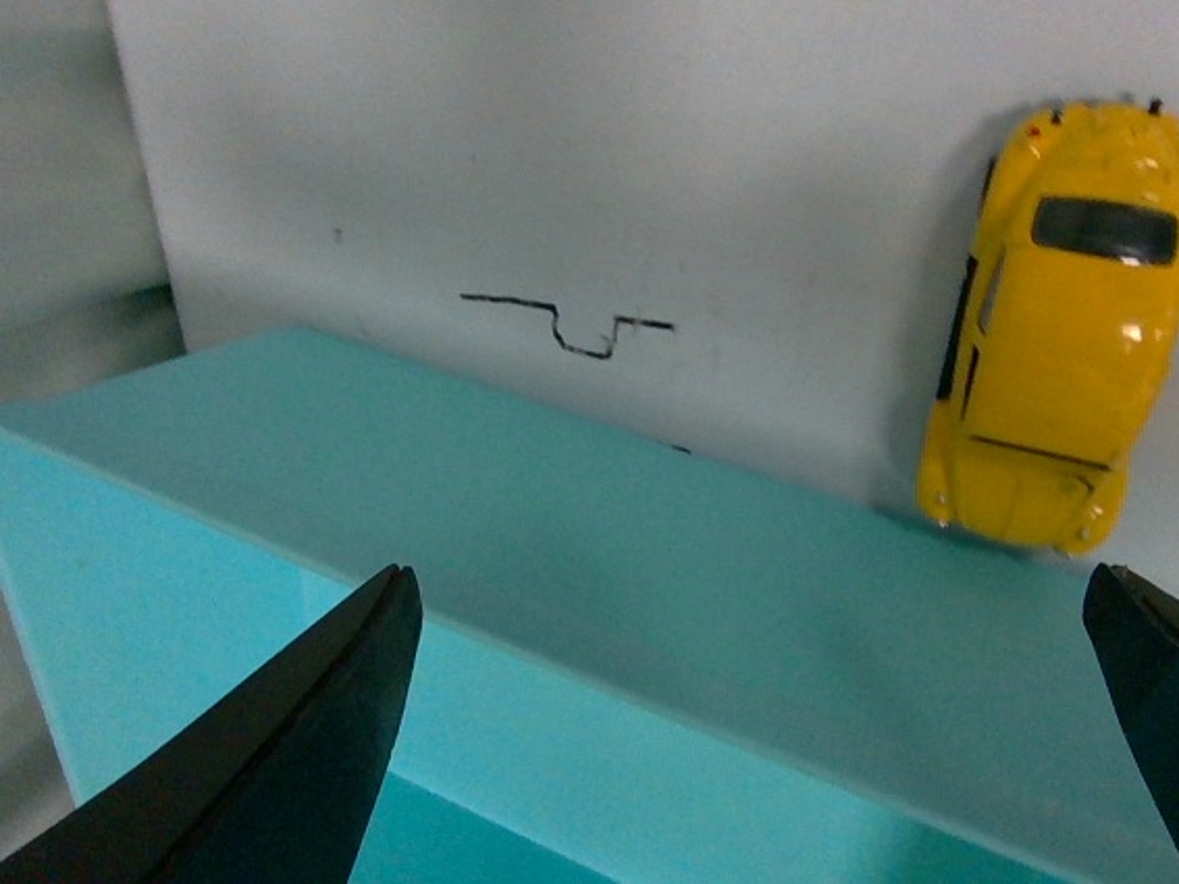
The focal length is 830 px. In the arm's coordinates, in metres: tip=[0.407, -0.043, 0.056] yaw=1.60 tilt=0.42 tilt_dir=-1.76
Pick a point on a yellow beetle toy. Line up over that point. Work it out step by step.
Yellow beetle toy: pixel (1073, 319)
Spot straight below the gripper: (906, 285)
Error right in the image ≈ 0.038 m
Error up in the image ≈ 0.008 m (measured parallel to the ground, though from here the point appears below the landing spot)
Image right, in the arm's axes = (cos(yaw), sin(yaw)) = (cos(1.60), sin(1.60)) = (-0.029, 1.000)
Image up, in the arm's axes = (-sin(yaw), cos(yaw)) = (-1.000, -0.029)
Move = error right * image right + error up * image up = 0.038 * (-0.029, 1.000) + 0.008 * (-1.000, -0.029) = (-0.009, 0.038) m
Goal = tip + move = (0.407, -0.043) + (-0.009, 0.038) = (0.398, -0.005) m
Length of the move = sqrt((-0.009)^2 + 0.038^2) = 0.039 m
Lined up to begin with (within 0.02 m)? 0.039 >= 0.02, so no
